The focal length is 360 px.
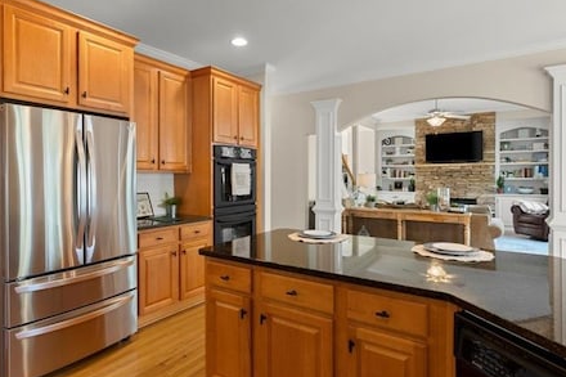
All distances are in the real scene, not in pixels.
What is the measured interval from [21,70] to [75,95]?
14.6 inches

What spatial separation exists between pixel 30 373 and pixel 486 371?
2538 millimetres

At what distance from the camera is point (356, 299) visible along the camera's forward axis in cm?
165

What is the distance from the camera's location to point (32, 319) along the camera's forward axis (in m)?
2.27

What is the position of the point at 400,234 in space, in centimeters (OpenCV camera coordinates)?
(187, 73, 608)

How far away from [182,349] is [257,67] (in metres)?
3.25

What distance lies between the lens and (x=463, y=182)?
9692mm

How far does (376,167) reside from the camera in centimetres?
1086

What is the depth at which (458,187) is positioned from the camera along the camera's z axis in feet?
31.9

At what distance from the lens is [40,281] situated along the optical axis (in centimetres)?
229

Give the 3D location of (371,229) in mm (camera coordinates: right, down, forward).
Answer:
(1472, 682, 6363)

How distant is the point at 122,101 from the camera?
285cm

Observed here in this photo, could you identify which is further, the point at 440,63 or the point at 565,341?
the point at 440,63

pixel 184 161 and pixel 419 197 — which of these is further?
pixel 419 197

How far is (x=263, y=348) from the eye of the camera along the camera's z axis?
1.92m

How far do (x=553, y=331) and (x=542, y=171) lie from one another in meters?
9.66

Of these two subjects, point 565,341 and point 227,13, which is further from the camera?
point 227,13

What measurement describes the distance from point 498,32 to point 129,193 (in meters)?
3.56

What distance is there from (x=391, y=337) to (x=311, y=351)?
40cm

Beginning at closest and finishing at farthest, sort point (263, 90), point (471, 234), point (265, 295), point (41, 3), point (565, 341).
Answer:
point (565, 341) → point (265, 295) → point (41, 3) → point (263, 90) → point (471, 234)

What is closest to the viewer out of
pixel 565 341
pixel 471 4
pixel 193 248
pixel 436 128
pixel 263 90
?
pixel 565 341

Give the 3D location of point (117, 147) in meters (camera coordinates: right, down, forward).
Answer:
(-1.29, -0.32, 2.73)

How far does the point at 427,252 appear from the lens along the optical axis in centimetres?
210
